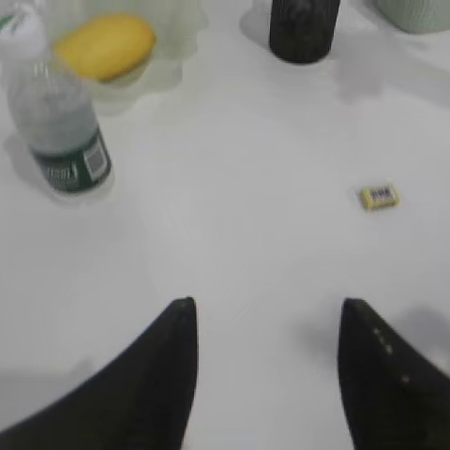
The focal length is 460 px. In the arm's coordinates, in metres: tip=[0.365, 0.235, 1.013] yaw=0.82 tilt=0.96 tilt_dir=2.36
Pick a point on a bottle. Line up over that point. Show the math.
Bottle: at (50, 105)
Where the gripper would land: (244, 448)
Offset right in the image ≈ -0.151 m
Offset up in the image ≈ 0.208 m
Image right, in the arm's axes = (cos(yaw), sin(yaw)) = (cos(0.82), sin(0.82)) = (0.682, 0.731)
Image up, in the arm's axes = (-sin(yaw), cos(yaw)) = (-0.731, 0.682)
Move = offset right × image right + offset up × image up = -0.151 × (0.682, 0.731) + 0.208 × (-0.731, 0.682) = (-0.255, 0.031) m
Target = tip + move = (0.365, 0.235) + (-0.255, 0.031) = (0.110, 0.266) m
Length of the move = √((-0.255)² + 0.031²) = 0.257 m
Lined up to begin with (within 0.02 m)? 0.257 ≥ 0.02, so no
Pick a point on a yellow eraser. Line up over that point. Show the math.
Yellow eraser: at (375, 197)
Where the gripper would land: (244, 448)
Offset right in the image ≈ 0.116 m
Offset up in the image ≈ 0.211 m
Image right, in the arm's axes = (cos(yaw), sin(yaw)) = (cos(0.82), sin(0.82)) = (0.682, 0.731)
Image up, in the arm's axes = (-sin(yaw), cos(yaw)) = (-0.731, 0.682)
Move = offset right × image right + offset up × image up = 0.116 × (0.682, 0.731) + 0.211 × (-0.731, 0.682) = (-0.075, 0.229) m
Target = tip + move = (0.365, 0.235) + (-0.075, 0.229) = (0.290, 0.464) m
Length of the move = √((-0.075)² + 0.229²) = 0.241 m
Lined up to begin with (within 0.02 m)? 0.241 ≥ 0.02, so no
